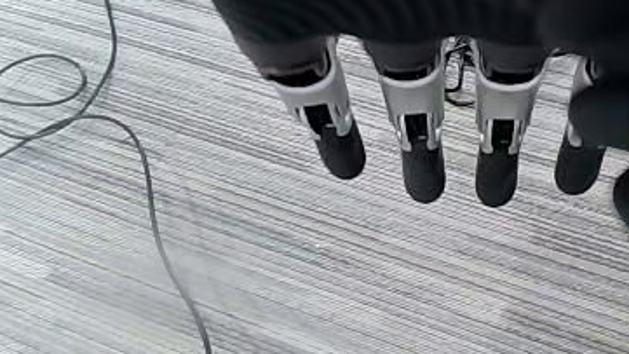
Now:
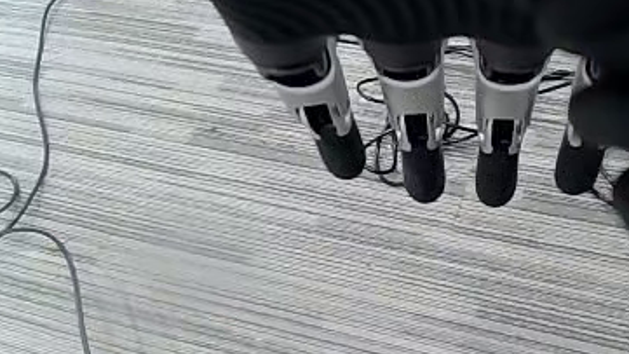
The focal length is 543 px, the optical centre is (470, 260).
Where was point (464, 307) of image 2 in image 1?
[520, 233]
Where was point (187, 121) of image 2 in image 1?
hidden
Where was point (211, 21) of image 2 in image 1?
out of view
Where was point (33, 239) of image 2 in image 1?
[101, 130]
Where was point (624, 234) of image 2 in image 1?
out of view
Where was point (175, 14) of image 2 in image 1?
out of view
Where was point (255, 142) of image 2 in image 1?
hidden
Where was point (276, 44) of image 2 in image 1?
on the gripper
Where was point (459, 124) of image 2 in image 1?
hidden
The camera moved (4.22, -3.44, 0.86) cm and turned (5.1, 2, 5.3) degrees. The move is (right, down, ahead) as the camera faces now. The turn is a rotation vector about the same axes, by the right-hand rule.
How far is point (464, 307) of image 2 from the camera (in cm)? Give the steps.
Same point in image 1: (520, 233)
Lens distortion: small
Corrected for the turn = (520, 233) rotated by (-5.1, -2, -5.3) degrees = (500, 278)
Parallax in x = 500 − 464 = 36 px
Pixels from centre = 500 − 470 = 30 px
Depth = (focal length × move right − pixels from centre × move ahead) ÷ parallax = (543 × 4.22 − 30 × 0.86) ÷ 36 = (2291.46 − 25.8) ÷ 36 = 2265.66 ÷ 36 = 62.9 cm
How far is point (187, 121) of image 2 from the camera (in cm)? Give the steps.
Same point in image 1: hidden, so can't triangulate
Depth ≈ 80.2 cm
